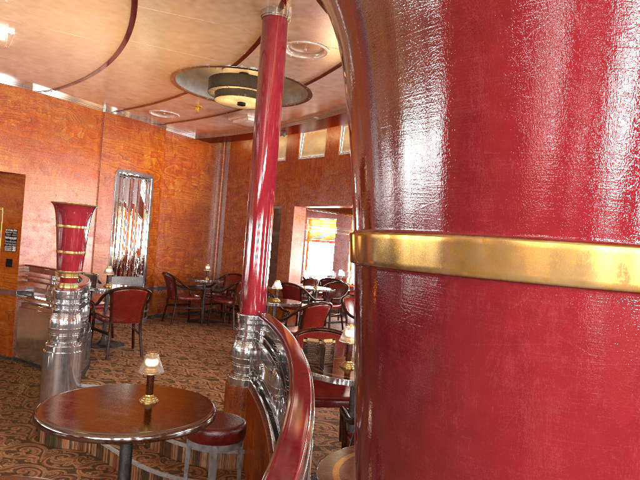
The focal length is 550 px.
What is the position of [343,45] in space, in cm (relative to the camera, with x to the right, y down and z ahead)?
(2, -14, 37)

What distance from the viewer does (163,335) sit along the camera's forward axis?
7775 mm

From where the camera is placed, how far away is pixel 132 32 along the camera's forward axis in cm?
497

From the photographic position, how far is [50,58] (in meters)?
5.97

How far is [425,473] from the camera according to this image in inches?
11.9

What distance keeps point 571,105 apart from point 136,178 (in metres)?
9.27

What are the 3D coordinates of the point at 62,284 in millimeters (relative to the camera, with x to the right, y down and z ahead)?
(-2271, 326, 4883)

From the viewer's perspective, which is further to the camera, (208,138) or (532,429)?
(208,138)

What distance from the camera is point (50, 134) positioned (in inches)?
296

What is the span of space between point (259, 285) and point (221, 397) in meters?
1.34

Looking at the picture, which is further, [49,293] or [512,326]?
[49,293]

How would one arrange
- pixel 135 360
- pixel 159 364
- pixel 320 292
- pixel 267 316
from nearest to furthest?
pixel 159 364 → pixel 267 316 → pixel 135 360 → pixel 320 292

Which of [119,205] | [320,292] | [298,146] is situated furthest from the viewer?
[320,292]

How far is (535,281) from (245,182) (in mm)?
10096

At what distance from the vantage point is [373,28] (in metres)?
0.32

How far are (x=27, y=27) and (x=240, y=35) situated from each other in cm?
200

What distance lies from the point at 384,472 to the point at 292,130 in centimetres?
844

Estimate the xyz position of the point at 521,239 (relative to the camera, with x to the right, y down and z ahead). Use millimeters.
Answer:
(95, -4, 262)

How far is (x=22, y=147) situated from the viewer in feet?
23.7

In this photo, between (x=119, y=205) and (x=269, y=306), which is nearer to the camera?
(x=119, y=205)

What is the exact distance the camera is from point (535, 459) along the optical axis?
267 millimetres

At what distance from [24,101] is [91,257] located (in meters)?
2.33

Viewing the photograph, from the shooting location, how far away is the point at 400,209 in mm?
311
